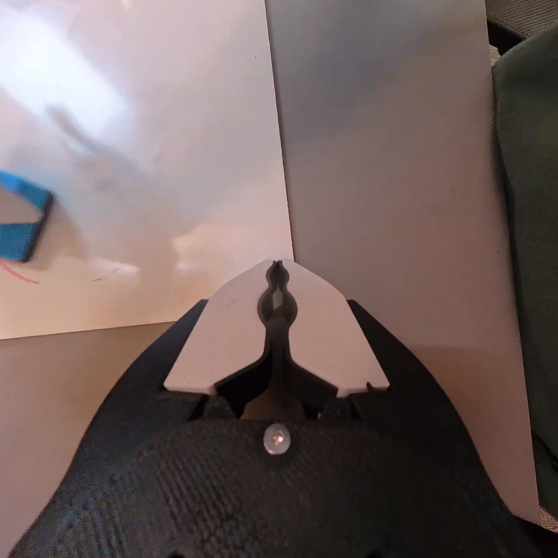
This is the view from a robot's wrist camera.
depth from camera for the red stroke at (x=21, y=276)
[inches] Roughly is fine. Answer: 6
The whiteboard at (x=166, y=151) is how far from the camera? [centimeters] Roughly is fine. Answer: 16
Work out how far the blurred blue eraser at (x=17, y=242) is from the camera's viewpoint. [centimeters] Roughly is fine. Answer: 14
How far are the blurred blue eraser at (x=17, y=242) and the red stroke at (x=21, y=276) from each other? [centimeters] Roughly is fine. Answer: 2
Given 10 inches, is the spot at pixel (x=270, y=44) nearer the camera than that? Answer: Yes.
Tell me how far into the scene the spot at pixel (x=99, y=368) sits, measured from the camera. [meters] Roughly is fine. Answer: 0.14
